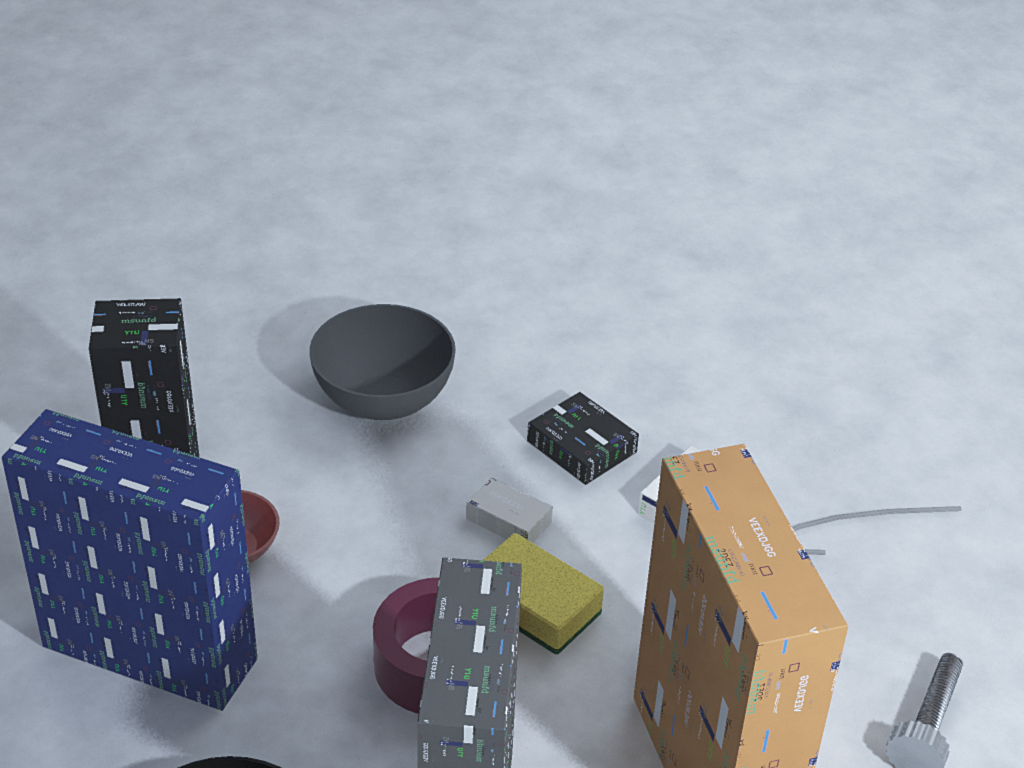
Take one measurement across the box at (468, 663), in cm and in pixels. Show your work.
Actual size ≈ 6.2 cm
Edge pixels: (426, 662), (516, 666)
Size in the image = √((516 - 426)² + (666 - 662)²) = 90 px
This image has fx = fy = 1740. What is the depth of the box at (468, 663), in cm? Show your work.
Distance = focal length · actual size / size in the image = 1740 · 6.2 / 90 = 119.9 cm
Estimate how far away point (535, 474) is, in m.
1.659
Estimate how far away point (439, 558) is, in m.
1.572
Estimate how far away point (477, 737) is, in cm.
115.9
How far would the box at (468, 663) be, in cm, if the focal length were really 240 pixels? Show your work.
Distance = focal length · actual size / size in the image = 240 · 6.2 / 90 = 16.5 cm
